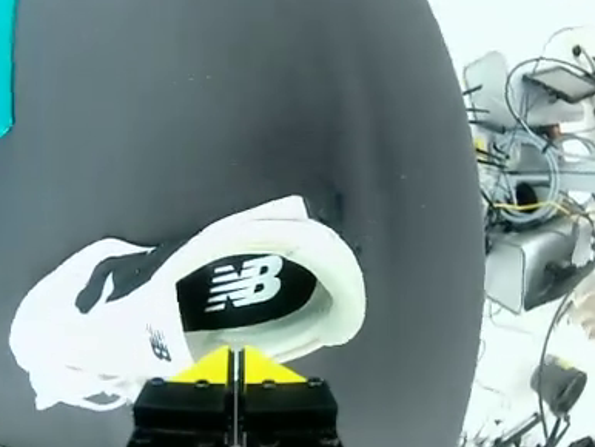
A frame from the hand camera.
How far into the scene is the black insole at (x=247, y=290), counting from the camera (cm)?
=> About 20.4 centimetres
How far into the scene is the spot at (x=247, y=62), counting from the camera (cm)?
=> About 23.0 centimetres
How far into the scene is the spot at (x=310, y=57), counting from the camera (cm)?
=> About 23.6 centimetres
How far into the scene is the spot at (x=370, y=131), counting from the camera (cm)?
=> About 24.8 centimetres
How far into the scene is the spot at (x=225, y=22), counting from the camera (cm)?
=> About 22.4 centimetres
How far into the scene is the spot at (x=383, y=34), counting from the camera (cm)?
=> About 24.1 centimetres
